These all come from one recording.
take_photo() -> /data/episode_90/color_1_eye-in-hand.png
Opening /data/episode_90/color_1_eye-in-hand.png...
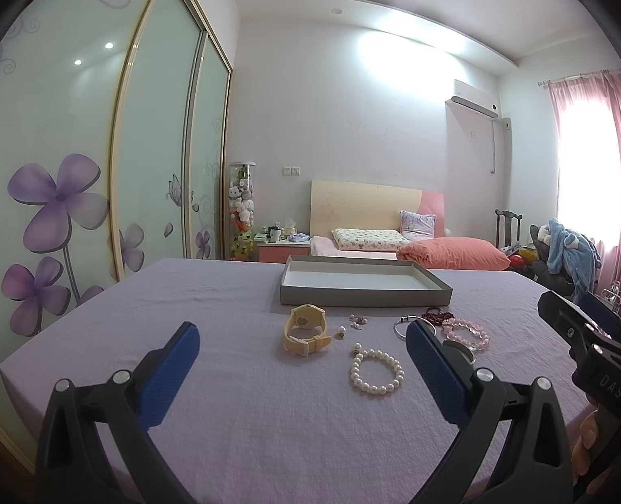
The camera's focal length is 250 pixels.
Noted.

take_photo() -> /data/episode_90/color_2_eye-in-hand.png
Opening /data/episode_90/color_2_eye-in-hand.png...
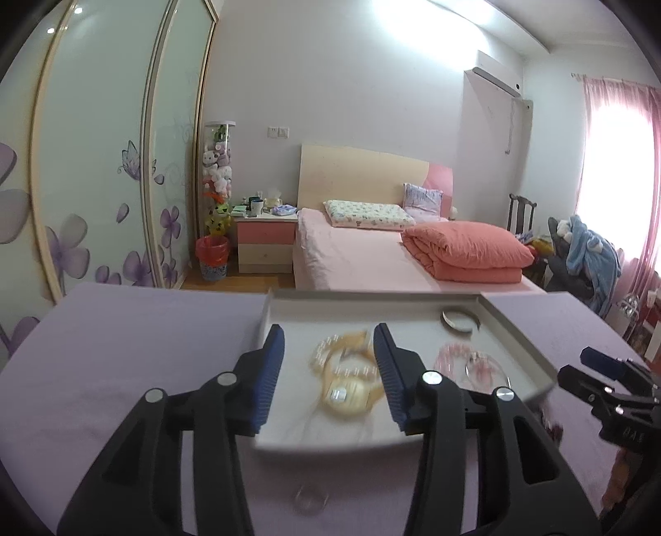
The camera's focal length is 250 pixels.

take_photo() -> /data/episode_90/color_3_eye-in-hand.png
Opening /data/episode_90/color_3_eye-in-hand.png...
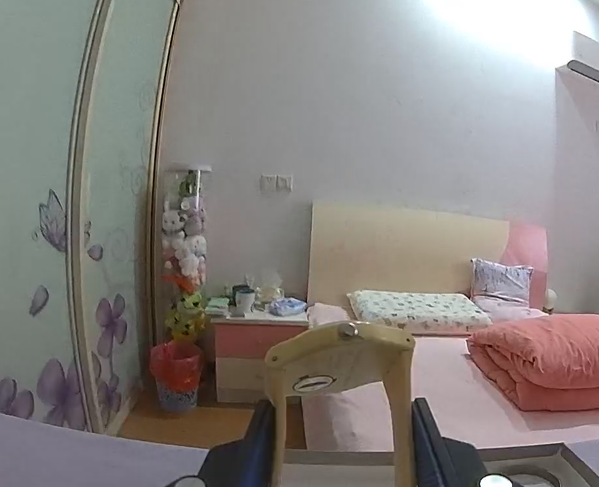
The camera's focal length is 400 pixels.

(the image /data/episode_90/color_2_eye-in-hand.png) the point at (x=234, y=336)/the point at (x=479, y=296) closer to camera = the point at (x=234, y=336)
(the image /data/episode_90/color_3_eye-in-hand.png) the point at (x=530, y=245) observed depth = 2.16 metres
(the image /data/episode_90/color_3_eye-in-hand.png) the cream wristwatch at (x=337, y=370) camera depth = 0.12 metres
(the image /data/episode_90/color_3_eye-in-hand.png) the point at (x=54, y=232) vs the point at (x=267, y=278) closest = the point at (x=54, y=232)
